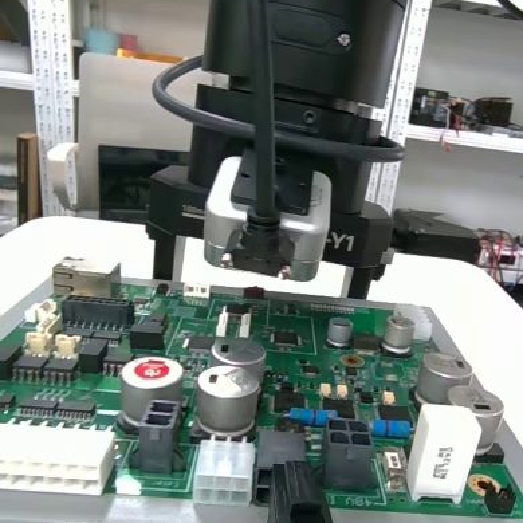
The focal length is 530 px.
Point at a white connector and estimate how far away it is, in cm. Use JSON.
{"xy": [55, 459], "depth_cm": 11.9}
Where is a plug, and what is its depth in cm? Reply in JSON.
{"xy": [298, 515], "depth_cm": 10.8}
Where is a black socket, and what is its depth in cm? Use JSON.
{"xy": [280, 448], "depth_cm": 13.2}
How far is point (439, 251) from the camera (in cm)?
250.8
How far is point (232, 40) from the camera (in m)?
0.209
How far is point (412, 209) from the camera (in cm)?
273.9
